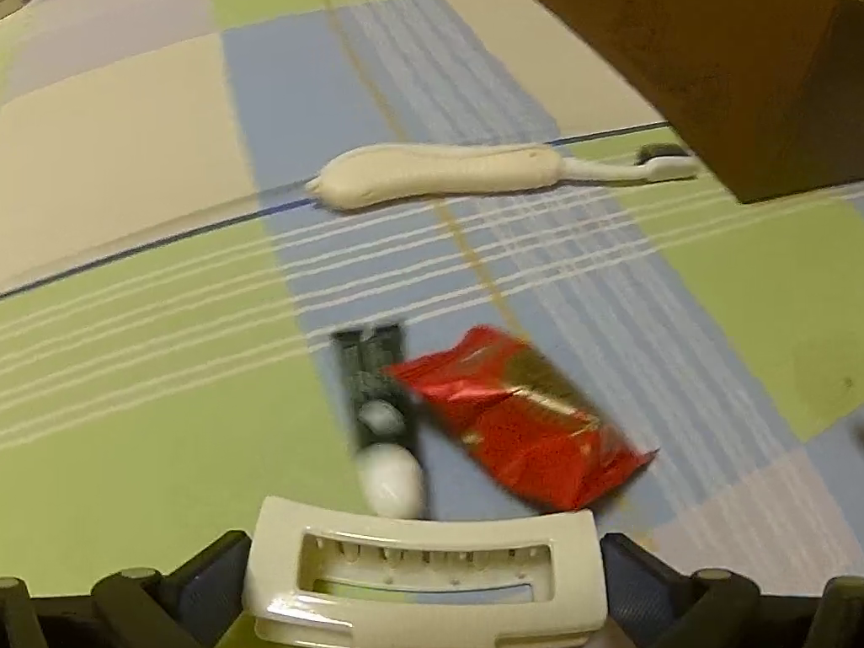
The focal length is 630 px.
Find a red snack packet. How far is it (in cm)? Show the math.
Location: (522, 419)
Opposite edges: (442, 351), (605, 493)
Apparent size = sqrt((605 - 442)^2 + (493 - 351)^2) = 216 px
Actual size: about 6.3 cm
Depth = focal length * actual size / apparent size = 630 * 6.3 / 216 = 18.4 cm
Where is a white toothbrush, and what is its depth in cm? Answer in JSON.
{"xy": [381, 172], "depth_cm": 24.5}
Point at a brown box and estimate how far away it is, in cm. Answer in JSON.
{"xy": [798, 54], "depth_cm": 19.7}
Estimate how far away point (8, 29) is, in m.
0.347
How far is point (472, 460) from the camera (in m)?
0.192
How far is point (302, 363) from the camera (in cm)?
20.9
